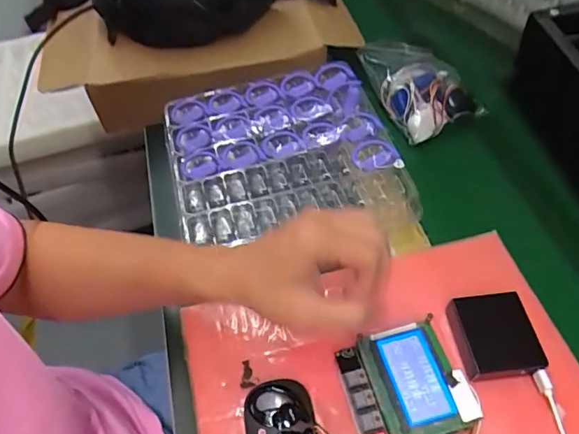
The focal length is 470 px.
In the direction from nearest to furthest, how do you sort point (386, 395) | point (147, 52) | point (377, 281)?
point (377, 281) < point (386, 395) < point (147, 52)

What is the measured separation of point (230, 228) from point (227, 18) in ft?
1.012

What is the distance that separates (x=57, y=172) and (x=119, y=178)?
0.132m

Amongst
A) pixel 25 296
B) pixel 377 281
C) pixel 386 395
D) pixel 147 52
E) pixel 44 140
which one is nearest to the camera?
pixel 377 281

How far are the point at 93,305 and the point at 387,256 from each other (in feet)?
0.891

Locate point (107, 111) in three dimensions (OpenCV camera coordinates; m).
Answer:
(-0.238, -0.138, 0.618)

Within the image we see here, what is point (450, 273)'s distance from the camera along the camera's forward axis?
0.465 metres

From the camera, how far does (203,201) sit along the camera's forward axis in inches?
20.45

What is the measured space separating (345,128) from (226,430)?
340 mm

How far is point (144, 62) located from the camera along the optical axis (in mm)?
648

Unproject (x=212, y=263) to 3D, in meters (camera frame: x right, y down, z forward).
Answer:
(-0.058, 0.036, 0.355)

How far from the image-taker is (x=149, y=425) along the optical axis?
54.0 cm

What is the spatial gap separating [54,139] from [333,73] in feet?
2.119

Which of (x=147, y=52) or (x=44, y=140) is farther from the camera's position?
(x=44, y=140)

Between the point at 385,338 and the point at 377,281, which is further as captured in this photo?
the point at 385,338

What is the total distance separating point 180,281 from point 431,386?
0.223 m

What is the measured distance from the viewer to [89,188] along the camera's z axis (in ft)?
3.362

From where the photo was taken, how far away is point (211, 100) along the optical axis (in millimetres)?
591

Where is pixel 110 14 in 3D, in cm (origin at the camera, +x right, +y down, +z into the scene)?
(-24.2, -27.3, 64.0)

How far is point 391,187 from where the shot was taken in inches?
20.33

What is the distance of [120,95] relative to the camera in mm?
596

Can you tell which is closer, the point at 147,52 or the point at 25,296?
the point at 25,296

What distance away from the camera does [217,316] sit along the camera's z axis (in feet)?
1.566
